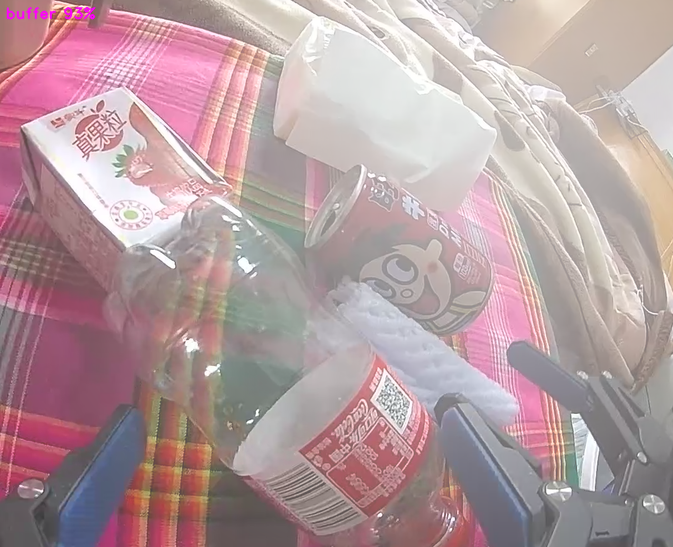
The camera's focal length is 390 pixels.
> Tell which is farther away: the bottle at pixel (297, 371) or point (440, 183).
point (440, 183)
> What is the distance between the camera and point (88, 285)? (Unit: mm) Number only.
122
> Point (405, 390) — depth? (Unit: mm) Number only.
114
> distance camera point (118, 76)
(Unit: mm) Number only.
173
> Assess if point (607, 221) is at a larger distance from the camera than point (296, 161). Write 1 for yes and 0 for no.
1
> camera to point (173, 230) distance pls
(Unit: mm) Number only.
113
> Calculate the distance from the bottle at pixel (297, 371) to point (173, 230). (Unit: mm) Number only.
59
